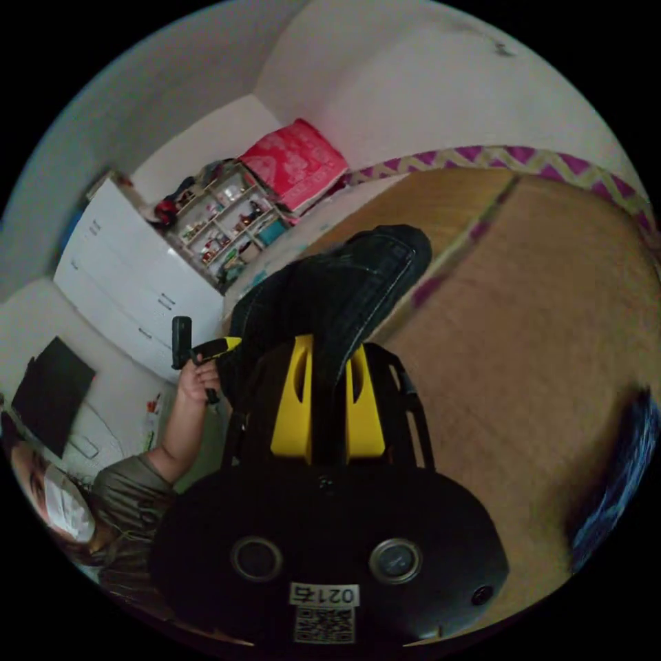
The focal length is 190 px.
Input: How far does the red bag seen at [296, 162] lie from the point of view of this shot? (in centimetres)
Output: Maybe 187.1 cm.
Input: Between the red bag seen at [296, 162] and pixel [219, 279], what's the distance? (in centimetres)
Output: Best guess: 187.1 cm.
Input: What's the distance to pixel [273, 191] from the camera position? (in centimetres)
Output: The depth is 202.9 cm.
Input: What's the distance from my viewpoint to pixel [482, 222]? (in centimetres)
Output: Roughly 48.5 cm.
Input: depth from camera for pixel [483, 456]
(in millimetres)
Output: 204 mm from the camera.
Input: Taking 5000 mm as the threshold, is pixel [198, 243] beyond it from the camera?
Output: No
